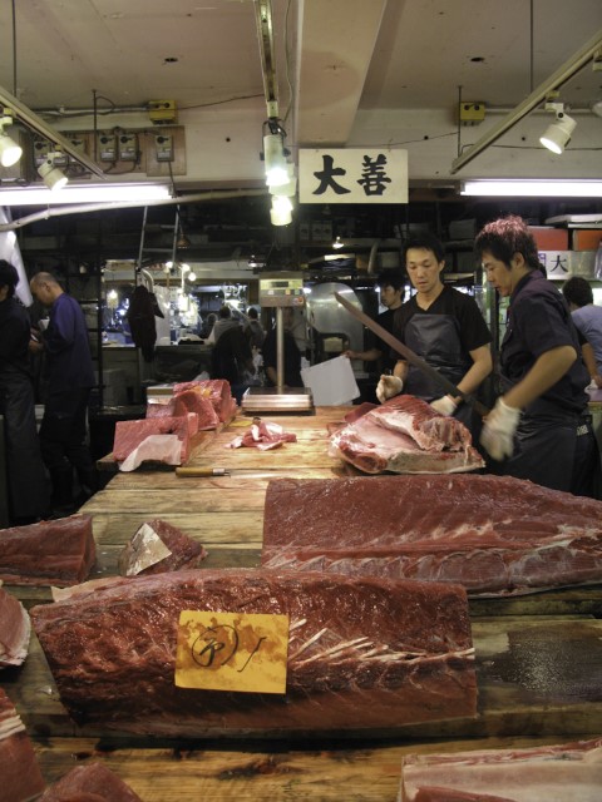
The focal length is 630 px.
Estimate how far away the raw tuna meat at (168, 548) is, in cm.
227.0
